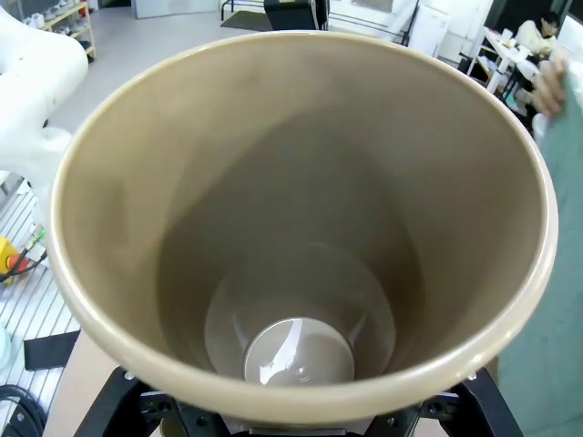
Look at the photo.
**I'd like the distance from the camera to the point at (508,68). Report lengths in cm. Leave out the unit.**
187

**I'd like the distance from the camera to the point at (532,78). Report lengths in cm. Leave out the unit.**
170

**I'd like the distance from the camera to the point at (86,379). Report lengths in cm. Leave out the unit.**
33

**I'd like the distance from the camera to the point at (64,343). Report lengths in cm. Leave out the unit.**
47

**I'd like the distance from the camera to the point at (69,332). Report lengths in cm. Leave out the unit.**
48

